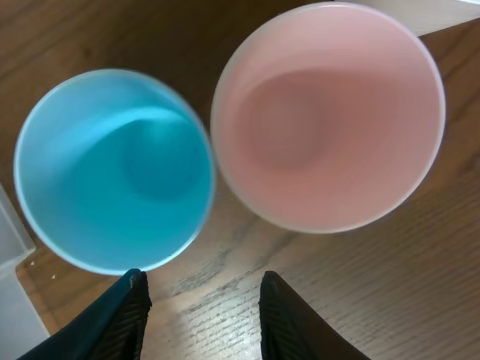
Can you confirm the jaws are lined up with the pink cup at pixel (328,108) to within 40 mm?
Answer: No
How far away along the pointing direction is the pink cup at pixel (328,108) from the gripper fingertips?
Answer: 113 mm
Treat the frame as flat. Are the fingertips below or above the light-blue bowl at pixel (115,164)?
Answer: Below
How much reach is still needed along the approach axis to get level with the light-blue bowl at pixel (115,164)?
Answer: 109 mm
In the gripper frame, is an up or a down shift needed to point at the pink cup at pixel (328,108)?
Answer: Up
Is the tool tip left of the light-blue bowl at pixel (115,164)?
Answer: No
